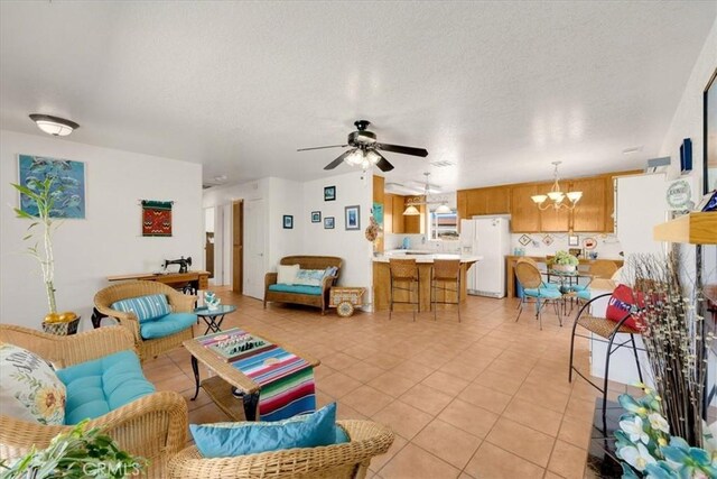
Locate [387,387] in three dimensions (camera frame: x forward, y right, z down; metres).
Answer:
(2.51, 0.25, 1.28)

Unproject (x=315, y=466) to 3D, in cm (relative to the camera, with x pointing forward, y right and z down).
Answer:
(80, -12, 62)

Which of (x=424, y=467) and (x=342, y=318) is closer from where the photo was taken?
(x=424, y=467)

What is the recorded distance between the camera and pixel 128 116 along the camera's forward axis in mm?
2848

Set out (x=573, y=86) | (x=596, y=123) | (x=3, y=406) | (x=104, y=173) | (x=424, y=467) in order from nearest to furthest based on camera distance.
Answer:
(x=3, y=406), (x=424, y=467), (x=573, y=86), (x=596, y=123), (x=104, y=173)

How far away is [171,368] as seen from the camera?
2.88m

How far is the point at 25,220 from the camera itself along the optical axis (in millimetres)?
3371

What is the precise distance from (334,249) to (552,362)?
3.82m

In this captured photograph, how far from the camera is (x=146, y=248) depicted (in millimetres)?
4203

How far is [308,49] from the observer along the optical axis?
6.02 feet

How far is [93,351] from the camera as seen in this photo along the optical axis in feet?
6.70

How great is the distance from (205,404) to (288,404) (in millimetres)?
936

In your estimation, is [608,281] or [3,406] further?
[608,281]

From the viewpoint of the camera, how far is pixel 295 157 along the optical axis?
4.31 metres

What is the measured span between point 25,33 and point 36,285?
3.08 meters

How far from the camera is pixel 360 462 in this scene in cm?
92

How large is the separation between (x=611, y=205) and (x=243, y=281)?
7.30m

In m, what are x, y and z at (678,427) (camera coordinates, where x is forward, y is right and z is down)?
(0.84, 0.93, 0.55)

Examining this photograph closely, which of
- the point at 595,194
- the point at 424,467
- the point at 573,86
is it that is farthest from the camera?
the point at 595,194

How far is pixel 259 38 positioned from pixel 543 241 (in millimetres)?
6481

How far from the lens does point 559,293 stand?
4273mm

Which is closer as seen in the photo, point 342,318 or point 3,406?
point 3,406

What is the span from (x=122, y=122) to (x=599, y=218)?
7.23 m
